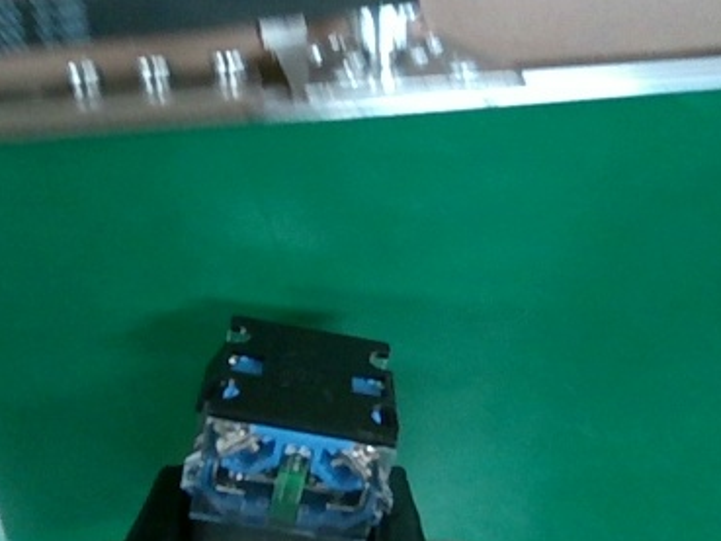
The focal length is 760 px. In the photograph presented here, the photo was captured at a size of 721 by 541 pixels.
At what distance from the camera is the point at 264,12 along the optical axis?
16.0cm

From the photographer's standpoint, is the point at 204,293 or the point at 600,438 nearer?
the point at 204,293

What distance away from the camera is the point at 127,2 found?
5.79 inches

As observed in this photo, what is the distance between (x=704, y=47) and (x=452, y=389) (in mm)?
140

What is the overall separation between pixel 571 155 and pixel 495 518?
0.327ft

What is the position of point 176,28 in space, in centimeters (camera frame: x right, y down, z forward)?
(-3.8, -5.0, 15.2)

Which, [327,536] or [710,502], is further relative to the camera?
[710,502]

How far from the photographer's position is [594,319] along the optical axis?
0.607 feet

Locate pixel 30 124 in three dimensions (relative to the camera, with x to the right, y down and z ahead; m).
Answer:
(-0.064, -0.028, 0.142)

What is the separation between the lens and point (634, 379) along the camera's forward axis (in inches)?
7.68

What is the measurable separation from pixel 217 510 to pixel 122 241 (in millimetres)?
57

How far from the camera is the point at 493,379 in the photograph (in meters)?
0.187

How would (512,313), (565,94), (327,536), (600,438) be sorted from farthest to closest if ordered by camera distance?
(600,438), (512,313), (565,94), (327,536)

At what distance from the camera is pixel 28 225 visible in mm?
150

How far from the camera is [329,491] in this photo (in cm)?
13.7

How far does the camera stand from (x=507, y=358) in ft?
0.606

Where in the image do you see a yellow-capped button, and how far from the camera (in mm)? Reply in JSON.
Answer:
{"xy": [290, 479], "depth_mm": 135}

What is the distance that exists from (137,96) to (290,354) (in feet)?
0.196
